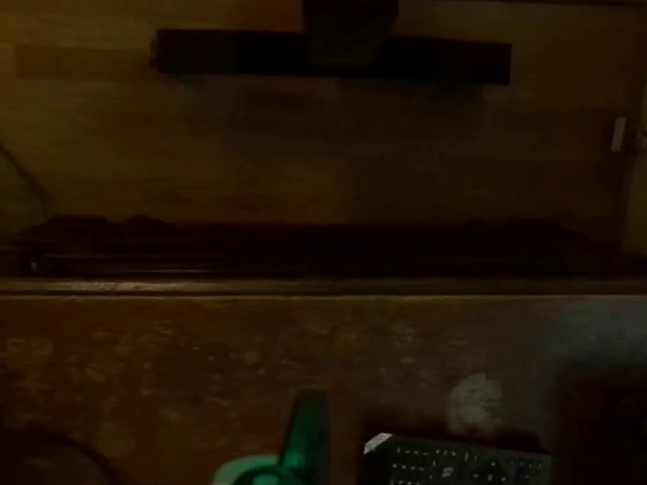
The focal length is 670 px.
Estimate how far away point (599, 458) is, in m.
0.594
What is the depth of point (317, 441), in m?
0.137
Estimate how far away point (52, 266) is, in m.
0.687
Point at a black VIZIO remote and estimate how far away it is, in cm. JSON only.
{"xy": [414, 467], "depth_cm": 55.8}
